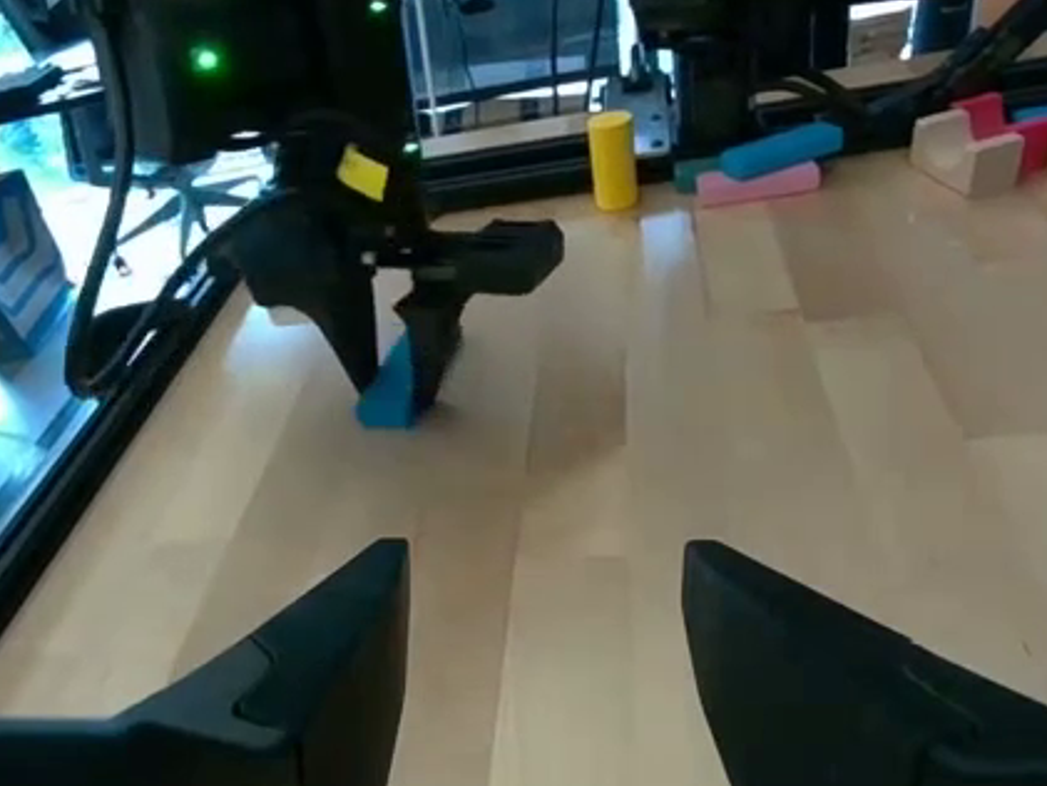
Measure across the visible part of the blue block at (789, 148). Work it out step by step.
True size ≈ 8.0 cm
Endpoints: (722, 169), (841, 133)
Size in the image = √((841 − 722)² + (169 − 133)²) = 124 px
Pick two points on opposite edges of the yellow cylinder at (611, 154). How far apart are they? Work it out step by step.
True size ≈ 6.3 cm
Endpoints: (608, 112), (616, 209)
Size in the image = √((616 − 608)² + (209 − 112)²) = 97 px
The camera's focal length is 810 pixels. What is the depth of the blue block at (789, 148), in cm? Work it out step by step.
Depth = focal length × true size ÷ size in the image = 810 × 8.0 ÷ 124 = 52.3 cm
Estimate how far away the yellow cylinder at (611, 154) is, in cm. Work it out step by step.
Depth = focal length × true size ÷ size in the image = 810 × 6.3 ÷ 97 = 52.6 cm
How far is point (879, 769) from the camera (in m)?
0.064
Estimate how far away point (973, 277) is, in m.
0.412
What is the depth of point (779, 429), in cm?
35.9
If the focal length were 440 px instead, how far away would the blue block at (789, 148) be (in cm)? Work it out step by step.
Depth = focal length × true size ÷ size in the image = 440 × 8.0 ÷ 124 = 28.4 cm
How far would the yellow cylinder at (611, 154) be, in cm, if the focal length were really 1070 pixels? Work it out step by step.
Depth = focal length × true size ÷ size in the image = 1070 × 6.3 ÷ 97 = 69.5 cm
